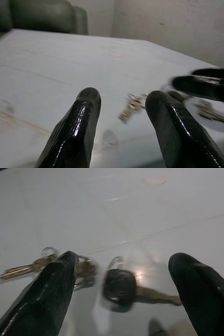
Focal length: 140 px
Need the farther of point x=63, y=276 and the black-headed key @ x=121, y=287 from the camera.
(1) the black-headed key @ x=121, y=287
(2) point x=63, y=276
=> 1
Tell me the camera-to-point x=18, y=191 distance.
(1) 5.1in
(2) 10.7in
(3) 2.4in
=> 2
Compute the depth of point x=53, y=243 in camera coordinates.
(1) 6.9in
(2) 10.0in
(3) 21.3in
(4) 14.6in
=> 1
